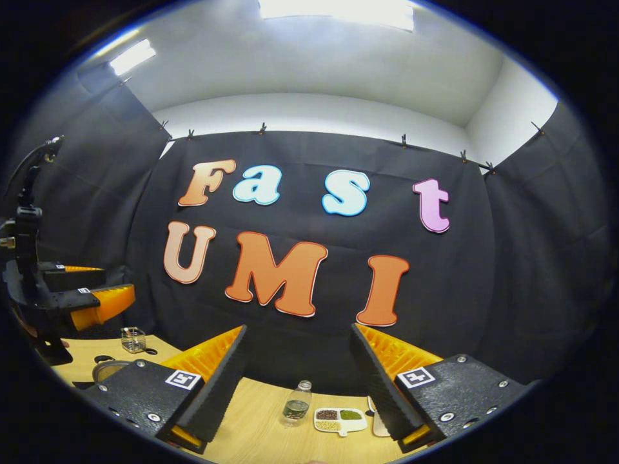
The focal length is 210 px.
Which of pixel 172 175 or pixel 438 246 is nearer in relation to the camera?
pixel 438 246

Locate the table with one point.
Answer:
(265, 419)

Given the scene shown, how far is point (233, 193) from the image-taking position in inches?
33.60

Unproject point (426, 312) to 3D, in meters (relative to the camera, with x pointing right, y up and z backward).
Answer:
(0.425, -0.310, -0.621)

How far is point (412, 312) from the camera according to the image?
627mm

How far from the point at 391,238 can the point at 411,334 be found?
39.9 centimetres

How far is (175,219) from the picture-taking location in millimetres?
855

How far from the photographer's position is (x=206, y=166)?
36.65 inches

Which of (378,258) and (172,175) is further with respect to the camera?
(172,175)

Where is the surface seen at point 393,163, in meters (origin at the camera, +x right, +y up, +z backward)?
(0.365, 0.345, -0.836)

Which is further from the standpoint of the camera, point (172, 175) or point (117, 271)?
point (172, 175)

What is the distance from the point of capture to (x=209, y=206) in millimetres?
851

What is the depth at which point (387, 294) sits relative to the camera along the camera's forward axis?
65.4 cm

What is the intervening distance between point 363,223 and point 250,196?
461 mm

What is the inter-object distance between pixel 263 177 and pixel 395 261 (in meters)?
0.644

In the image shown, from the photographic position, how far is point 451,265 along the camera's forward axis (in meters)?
0.660

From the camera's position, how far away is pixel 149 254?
782 millimetres

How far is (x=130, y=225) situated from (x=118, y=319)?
1.855ft
